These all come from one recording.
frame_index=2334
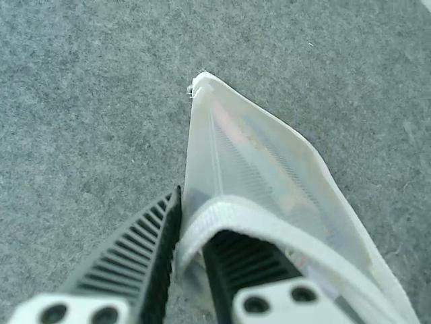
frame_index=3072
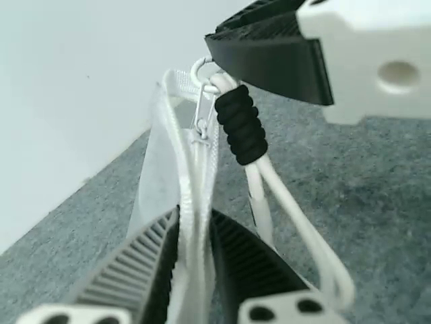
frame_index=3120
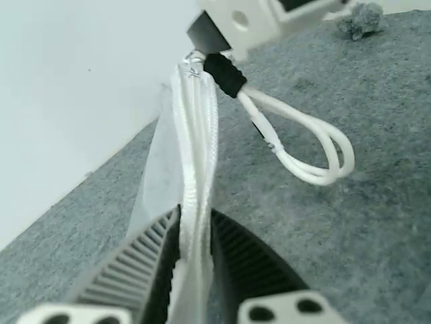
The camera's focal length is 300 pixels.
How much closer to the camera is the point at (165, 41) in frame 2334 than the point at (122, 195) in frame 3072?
100 mm.
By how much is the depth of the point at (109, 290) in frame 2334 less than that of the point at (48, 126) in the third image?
315 mm.
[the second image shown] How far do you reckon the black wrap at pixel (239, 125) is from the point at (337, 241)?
159 mm.
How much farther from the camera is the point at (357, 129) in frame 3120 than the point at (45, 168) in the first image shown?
43 mm.
